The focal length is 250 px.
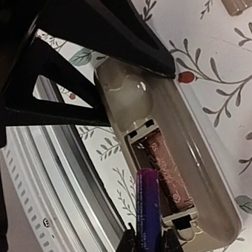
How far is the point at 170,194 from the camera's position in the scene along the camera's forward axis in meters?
0.130

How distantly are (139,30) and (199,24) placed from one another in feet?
0.117

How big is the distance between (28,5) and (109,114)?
8.8 cm

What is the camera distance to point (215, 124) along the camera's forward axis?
131mm

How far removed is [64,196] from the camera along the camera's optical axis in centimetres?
22.8

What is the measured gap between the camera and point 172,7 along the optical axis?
5.55 inches

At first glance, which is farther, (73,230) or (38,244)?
(38,244)

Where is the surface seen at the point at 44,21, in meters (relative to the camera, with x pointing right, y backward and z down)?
(-0.030, -0.083, -0.037)

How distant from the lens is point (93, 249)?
208 millimetres

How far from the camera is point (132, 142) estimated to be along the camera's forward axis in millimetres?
140

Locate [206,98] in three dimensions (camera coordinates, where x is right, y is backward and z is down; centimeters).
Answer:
(4.4, -13.3, -1.5)

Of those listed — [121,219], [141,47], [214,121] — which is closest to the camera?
[141,47]

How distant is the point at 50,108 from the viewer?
140 millimetres

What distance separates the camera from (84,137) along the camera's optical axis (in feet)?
0.662

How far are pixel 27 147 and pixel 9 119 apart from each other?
0.145 metres

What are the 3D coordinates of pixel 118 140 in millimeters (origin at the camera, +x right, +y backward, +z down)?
(-4, -149, 8)

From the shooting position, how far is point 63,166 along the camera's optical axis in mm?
223

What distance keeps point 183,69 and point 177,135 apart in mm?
42

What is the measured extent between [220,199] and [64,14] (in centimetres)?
10.5

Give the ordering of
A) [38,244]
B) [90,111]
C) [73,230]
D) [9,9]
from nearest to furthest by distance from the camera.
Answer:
[9,9], [90,111], [73,230], [38,244]

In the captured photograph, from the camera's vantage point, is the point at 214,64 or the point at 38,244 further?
the point at 38,244

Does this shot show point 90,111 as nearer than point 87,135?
Yes

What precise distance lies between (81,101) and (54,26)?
11.7 cm
